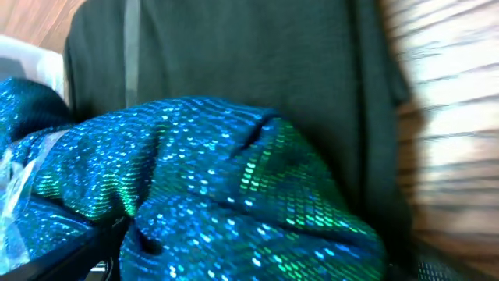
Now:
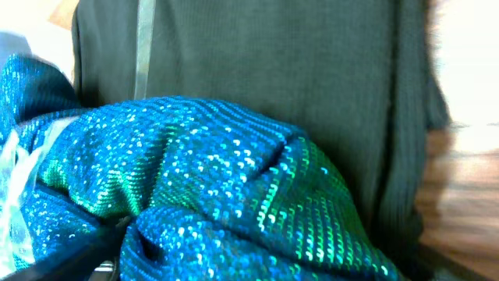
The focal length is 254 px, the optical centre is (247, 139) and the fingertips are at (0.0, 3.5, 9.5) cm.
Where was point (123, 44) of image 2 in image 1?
[113, 64]
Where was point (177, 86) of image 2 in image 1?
[165, 97]
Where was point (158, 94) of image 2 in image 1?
[147, 101]
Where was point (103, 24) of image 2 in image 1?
[93, 48]
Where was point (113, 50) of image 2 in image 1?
[104, 71]
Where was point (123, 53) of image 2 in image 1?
[113, 73]
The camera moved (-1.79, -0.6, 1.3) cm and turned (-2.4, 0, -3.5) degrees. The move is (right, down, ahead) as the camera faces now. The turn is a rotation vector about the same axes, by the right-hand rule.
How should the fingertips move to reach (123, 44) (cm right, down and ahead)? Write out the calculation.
Match in image 1: (113, 64)
Lens distortion: small
With the camera's turn undone = (113, 64) rotated by (2.4, 0, 3.5) degrees = (116, 44)
Parallax in x = 116 - 123 = -7 px, too small to triangulate
Estimated depth ≈ 22.3 cm
Right of the camera ≈ -11.0 cm
Down from the camera ≈ -8.5 cm
From the fingertips = (right, down, depth) - fingertips = (-11.0, -8.5, 22.3) - (0.0, 3.5, 9.5) = (-11.0, -12.0, 12.8) cm
Between the fingers? no
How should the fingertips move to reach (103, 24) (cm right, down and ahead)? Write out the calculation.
Match in image 1: (93, 48)
Lens distortion: small
With the camera's turn undone = (93, 48) rotated by (2.4, 0, 3.5) degrees = (97, 26)
Parallax in x = 97 - 103 = -6 px, too small to triangulate
Estimated depth ≈ 24.6 cm
Right of the camera ≈ -14.1 cm
Down from the camera ≈ -11.3 cm
From the fingertips = (right, down, depth) - fingertips = (-14.1, -11.3, 24.6) - (0.0, 3.5, 9.5) = (-14.1, -14.8, 15.1) cm
Between the fingers? no
